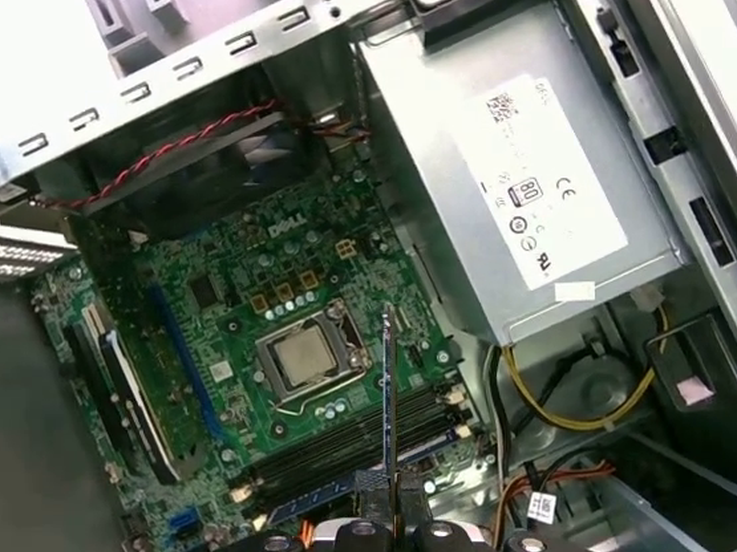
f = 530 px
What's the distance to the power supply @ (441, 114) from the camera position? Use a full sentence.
Looking through the camera, the power supply @ (441, 114) is about 210 millimetres away.

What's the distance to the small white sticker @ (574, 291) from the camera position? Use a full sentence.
Looking through the camera, the small white sticker @ (574, 291) is about 204 millimetres away.

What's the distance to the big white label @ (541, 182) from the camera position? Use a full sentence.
Looking through the camera, the big white label @ (541, 182) is about 206 millimetres away.

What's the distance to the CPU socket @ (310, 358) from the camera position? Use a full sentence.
Looking through the camera, the CPU socket @ (310, 358) is about 341 millimetres away.

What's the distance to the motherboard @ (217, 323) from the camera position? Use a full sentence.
Looking through the camera, the motherboard @ (217, 323) is about 349 millimetres away.

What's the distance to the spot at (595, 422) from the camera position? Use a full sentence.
Looking through the camera, the spot at (595, 422) is about 301 millimetres away.

